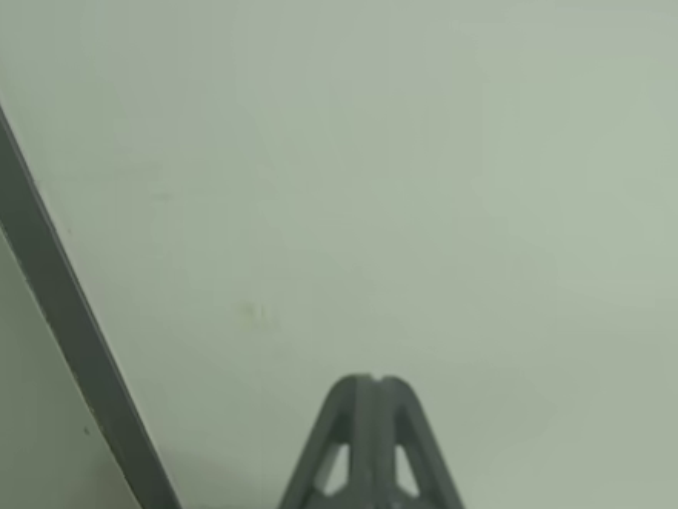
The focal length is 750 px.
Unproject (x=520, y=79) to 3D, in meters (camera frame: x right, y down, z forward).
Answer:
(0.137, -0.130, 0.577)

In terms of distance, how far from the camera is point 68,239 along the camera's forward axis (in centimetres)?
71.3

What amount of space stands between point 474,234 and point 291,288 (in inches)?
6.82

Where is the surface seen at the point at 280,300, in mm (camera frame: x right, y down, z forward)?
(-52, 43, 696)

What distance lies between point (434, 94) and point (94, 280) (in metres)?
0.365

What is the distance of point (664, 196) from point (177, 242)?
1.366 feet

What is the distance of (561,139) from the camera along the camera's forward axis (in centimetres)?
58.8

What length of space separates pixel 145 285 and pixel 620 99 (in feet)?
1.458

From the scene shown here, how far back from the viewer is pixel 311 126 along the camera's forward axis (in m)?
0.623

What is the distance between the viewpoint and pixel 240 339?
72.2 centimetres

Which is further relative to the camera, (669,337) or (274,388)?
(274,388)

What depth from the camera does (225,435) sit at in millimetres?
774

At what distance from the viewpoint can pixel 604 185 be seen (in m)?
0.594

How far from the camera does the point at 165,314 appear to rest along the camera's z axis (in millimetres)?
726

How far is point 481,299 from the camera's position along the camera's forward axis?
2.145 ft

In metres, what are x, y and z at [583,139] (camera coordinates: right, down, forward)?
(0.189, -0.088, 0.584)

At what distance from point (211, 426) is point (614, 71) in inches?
19.91

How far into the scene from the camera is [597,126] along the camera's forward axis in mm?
579

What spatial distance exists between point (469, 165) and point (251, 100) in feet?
0.599
